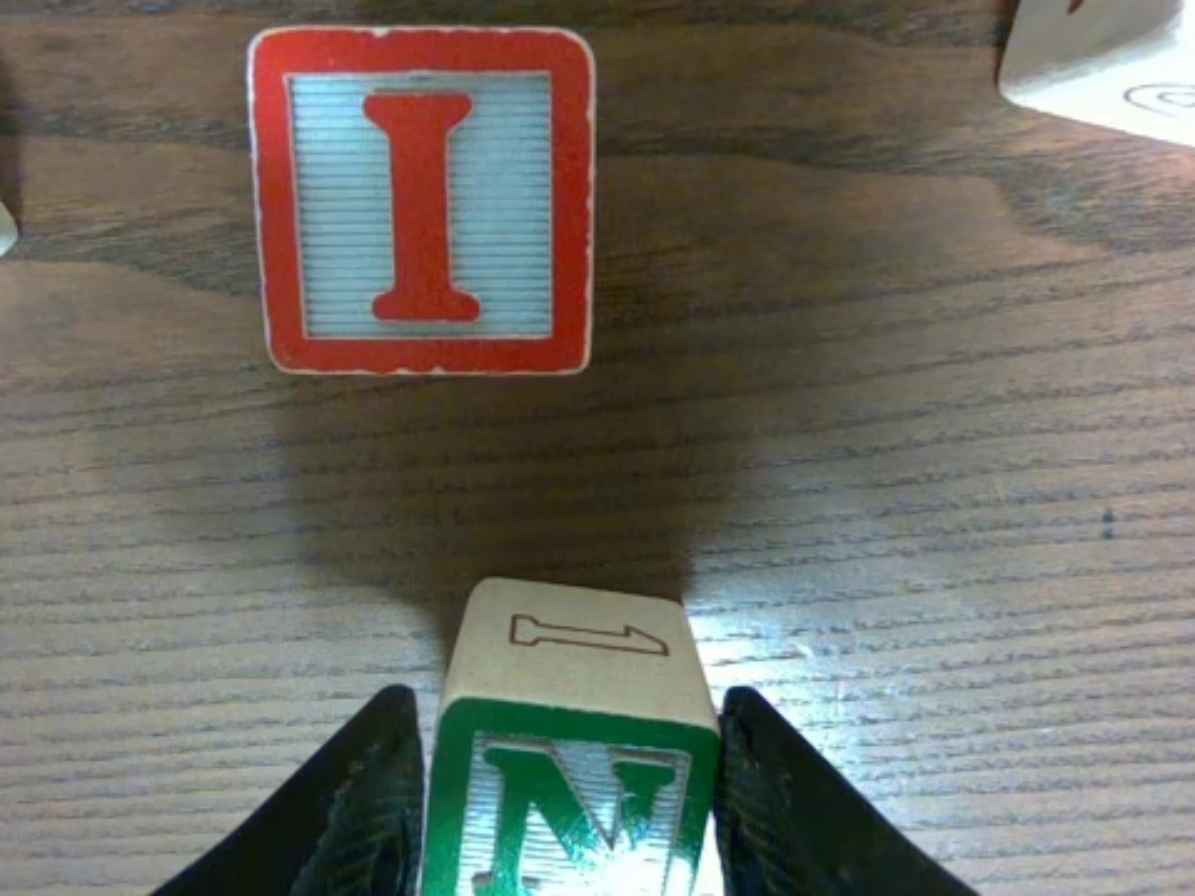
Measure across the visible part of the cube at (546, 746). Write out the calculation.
Physical span ≈ 2.9 cm
Opposite edges: (436, 734), (714, 766)
Span in pixels = √((714 − 436)² + (766 − 734)²) = 280 px
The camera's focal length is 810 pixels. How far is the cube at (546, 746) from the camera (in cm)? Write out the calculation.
Depth = focal length × physical span / span in pixels = 810 × 2.9 / 280 = 8.4 cm
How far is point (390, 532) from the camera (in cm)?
11.0
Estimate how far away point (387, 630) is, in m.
0.114
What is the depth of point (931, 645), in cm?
11.4
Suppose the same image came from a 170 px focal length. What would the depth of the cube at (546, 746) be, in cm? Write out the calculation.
Depth = focal length × physical span / span in pixels = 170 × 2.9 / 280 = 1.8 cm
